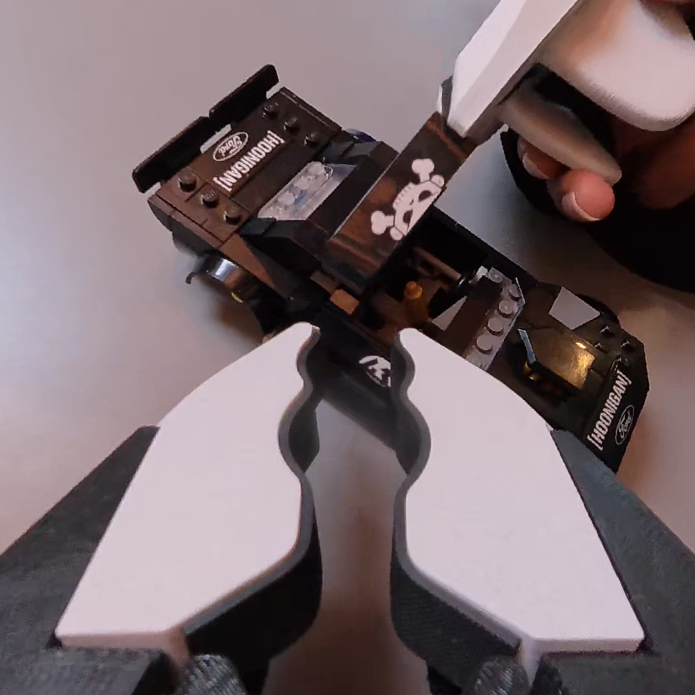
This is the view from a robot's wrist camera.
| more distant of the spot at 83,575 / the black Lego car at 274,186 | The black Lego car at 274,186. |
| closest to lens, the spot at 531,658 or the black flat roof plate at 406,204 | The spot at 531,658. |
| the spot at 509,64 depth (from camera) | 14 centimetres. |
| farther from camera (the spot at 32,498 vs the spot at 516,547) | The spot at 32,498. |
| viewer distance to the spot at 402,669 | 15 centimetres. |
